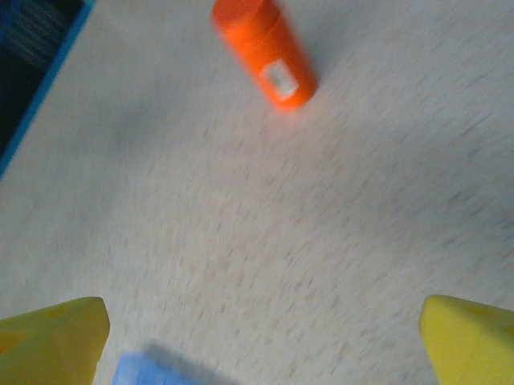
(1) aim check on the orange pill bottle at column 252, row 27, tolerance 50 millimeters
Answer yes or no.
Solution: No
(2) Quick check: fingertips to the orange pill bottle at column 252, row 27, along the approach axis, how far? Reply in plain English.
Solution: 187 millimeters forward.
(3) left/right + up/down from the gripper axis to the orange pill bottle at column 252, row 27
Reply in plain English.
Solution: It's 6 millimeters left and 81 millimeters up in the gripper's frame.
